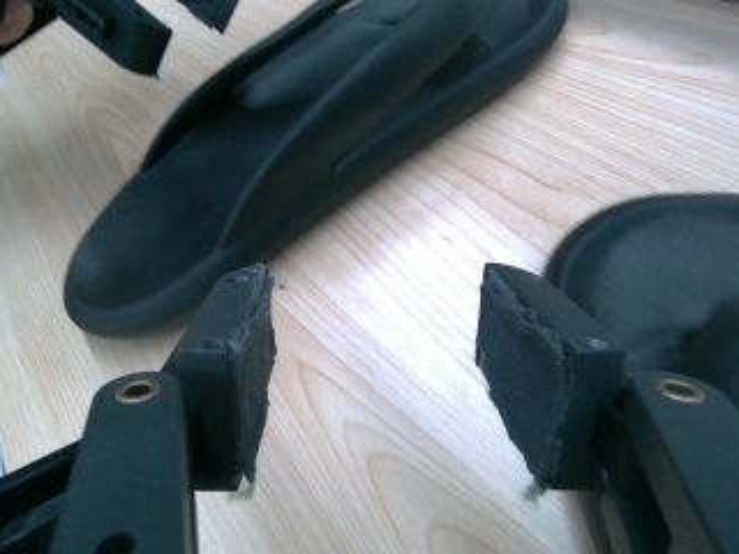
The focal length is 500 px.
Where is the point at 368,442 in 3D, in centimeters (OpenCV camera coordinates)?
(-0.1, 5.9, 18.0)

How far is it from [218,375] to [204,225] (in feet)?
0.534

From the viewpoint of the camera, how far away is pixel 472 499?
163 millimetres

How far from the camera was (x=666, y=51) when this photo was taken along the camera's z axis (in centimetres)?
24.1

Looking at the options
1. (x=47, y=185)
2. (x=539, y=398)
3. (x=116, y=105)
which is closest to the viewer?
(x=539, y=398)

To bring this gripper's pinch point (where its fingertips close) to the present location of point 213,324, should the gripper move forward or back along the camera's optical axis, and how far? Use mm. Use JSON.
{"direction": "back", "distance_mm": 37}

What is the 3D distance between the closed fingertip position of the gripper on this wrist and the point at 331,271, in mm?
111

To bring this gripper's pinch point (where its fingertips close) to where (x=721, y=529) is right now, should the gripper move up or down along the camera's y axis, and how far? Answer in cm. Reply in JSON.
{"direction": "down", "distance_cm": 1.8}

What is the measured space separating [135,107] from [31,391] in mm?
199

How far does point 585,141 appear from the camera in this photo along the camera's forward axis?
22.5 cm

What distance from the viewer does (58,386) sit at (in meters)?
0.225

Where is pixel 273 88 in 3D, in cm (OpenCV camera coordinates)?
(-4.9, -9.7, 25.5)

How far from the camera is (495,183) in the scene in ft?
0.739

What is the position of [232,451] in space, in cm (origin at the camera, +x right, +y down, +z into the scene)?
(-2.0, 2.6, 7.3)

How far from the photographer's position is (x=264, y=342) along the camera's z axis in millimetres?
88

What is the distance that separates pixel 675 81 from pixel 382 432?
0.200 meters

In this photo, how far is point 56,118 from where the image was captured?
35.0 cm

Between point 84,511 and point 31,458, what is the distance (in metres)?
0.207

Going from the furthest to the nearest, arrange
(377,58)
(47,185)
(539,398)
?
1. (47,185)
2. (377,58)
3. (539,398)

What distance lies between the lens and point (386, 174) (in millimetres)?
244

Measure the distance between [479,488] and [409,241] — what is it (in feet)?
0.336

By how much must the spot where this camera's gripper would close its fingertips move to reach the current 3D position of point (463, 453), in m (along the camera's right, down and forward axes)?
(0.030, 0.053, 0.058)

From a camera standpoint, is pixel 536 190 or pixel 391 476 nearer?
pixel 391 476

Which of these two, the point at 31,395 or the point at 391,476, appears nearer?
the point at 391,476

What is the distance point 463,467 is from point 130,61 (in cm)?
18.8

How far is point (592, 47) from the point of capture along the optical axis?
10.03 inches

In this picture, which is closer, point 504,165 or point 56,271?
point 504,165
